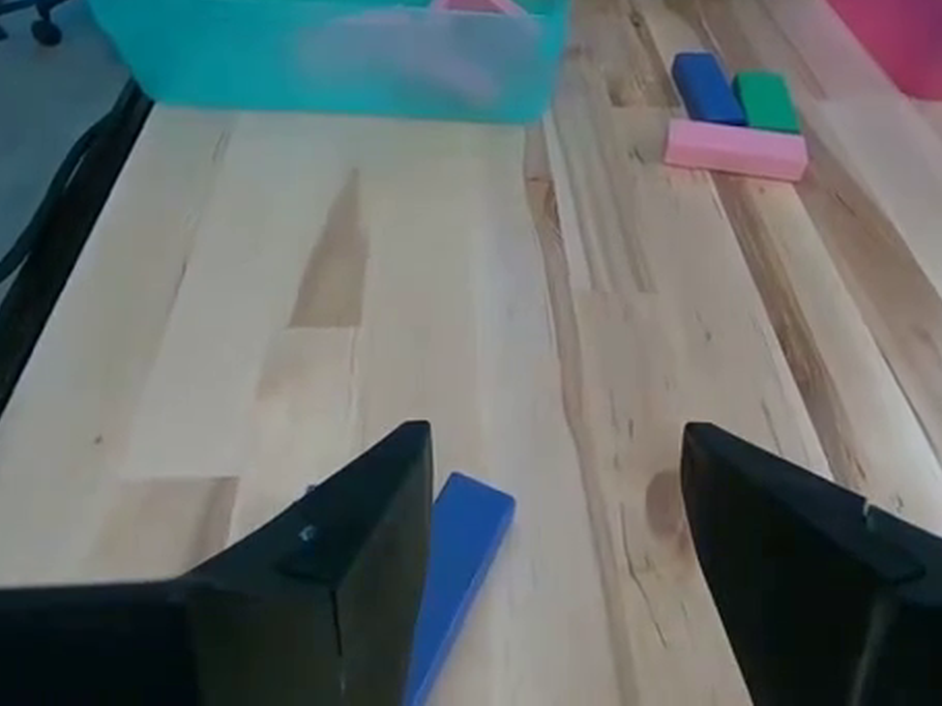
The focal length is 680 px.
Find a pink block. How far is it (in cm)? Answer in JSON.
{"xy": [725, 148], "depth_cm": 36.2}
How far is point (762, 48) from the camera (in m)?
0.463
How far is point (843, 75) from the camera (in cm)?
44.5
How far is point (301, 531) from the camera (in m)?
0.069
